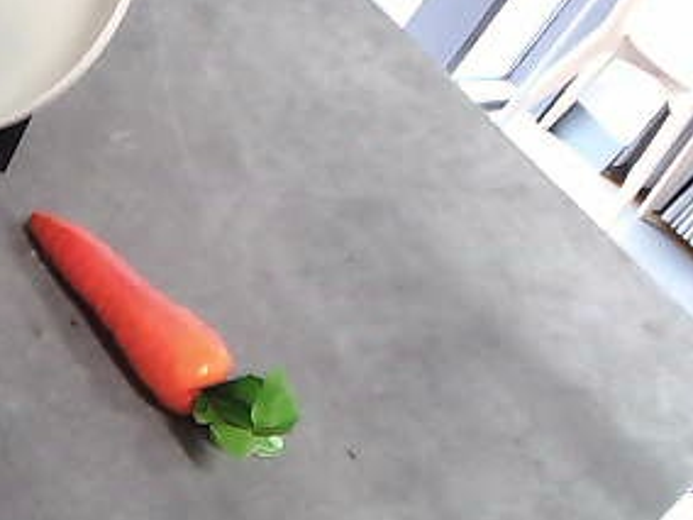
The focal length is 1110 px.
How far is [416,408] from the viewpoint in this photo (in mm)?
662

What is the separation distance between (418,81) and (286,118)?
25.0 cm

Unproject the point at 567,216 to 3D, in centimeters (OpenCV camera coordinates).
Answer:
(19.3, -3.7, 102.8)

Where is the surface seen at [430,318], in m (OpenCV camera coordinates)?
(0.056, 0.040, 0.753)

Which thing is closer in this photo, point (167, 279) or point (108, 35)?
point (108, 35)

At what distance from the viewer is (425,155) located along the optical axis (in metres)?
0.95

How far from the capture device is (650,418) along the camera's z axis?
82.8cm

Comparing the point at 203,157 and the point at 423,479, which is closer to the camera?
the point at 423,479

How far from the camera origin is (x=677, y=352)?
94.6cm

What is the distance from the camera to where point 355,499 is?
567 mm

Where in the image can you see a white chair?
[689, 30]

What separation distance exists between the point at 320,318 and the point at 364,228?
0.13 metres

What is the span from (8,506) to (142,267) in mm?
203

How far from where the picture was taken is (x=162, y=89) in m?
0.77

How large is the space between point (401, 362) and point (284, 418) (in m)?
0.19

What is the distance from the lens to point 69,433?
0.48 metres

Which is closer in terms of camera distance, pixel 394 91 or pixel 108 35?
pixel 108 35

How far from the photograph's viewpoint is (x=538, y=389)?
764 millimetres
